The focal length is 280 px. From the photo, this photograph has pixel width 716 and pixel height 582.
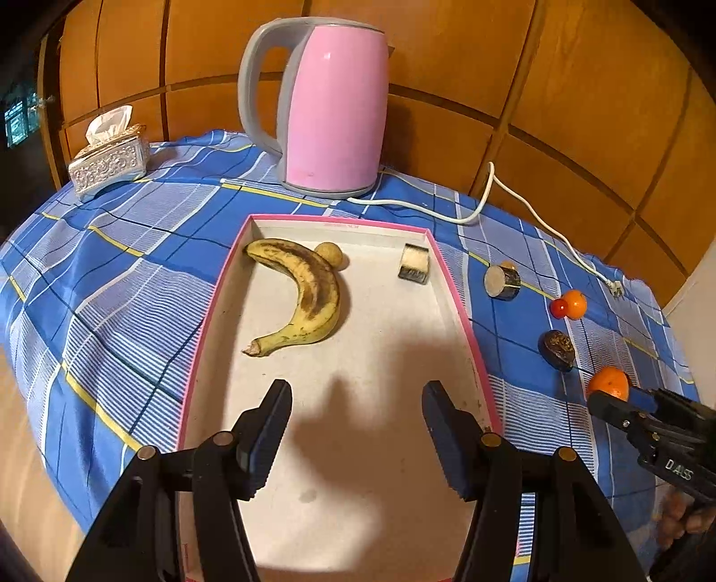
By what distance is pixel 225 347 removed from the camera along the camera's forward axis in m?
0.180

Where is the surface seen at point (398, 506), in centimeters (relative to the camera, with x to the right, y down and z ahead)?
(2.5, 11.7, 13.5)

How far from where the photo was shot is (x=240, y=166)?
0.388m

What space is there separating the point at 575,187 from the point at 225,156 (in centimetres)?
67.6

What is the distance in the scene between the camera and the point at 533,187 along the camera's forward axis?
409 millimetres

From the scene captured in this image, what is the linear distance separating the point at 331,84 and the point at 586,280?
0.509 meters

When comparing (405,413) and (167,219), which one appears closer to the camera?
(405,413)

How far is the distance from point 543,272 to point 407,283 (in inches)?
9.85

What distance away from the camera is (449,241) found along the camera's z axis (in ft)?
1.030

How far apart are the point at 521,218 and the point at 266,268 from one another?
0.487 metres

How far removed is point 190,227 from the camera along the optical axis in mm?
273

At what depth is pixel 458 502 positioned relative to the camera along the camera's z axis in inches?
5.42

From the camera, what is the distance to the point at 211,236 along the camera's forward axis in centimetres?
26.7

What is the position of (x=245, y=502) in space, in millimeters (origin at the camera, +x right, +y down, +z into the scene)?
(-63, 109, 121)

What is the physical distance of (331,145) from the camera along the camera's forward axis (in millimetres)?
281

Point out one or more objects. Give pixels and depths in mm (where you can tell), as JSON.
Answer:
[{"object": "pink-rimmed tray", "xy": [457, 296], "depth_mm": 219}, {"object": "small tan fruit", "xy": [330, 254], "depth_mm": 233}, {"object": "silver tissue box", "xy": [110, 161]}, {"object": "spotted banana", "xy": [304, 296], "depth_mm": 199}, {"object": "blue checked cloth", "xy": [112, 278]}, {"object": "pink kettle", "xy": [334, 108], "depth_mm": 245}]

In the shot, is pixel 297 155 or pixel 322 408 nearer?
pixel 322 408

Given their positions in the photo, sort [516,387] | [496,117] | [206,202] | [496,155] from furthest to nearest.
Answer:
[496,155] > [496,117] > [206,202] > [516,387]
